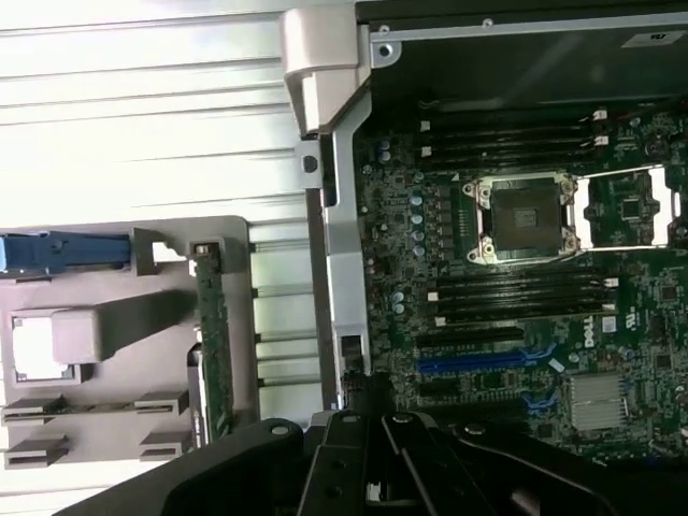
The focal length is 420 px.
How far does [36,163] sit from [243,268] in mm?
204

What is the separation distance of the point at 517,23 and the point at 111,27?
1.109ft

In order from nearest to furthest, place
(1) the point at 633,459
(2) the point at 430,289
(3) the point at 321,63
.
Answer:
1. (3) the point at 321,63
2. (2) the point at 430,289
3. (1) the point at 633,459

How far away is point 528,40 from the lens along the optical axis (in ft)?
0.704

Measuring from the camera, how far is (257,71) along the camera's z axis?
0.362 metres

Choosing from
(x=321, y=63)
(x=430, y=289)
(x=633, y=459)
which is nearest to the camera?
(x=321, y=63)

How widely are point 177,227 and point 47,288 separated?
0.413 ft

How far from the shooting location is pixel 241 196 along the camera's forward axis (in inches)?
14.41

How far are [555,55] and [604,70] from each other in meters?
0.056

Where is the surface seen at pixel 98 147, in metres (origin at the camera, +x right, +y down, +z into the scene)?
(-0.213, -0.100, 0.365)

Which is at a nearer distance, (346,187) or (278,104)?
(346,187)

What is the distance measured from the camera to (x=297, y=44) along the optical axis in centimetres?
20.1

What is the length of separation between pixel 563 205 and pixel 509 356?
0.437ft

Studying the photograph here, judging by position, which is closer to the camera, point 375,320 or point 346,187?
point 346,187

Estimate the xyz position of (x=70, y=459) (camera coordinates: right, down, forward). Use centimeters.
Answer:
(-23.9, 17.3, 36.7)

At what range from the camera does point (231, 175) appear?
36.6 cm

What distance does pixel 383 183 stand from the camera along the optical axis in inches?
13.80

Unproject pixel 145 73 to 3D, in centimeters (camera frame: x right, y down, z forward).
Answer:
(-17.1, -16.4, 36.3)

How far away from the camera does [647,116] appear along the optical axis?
352 mm

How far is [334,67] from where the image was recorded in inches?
7.91

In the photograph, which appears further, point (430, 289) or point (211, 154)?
point (211, 154)

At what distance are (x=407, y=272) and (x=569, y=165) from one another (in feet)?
0.530

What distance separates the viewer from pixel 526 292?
1.160 feet
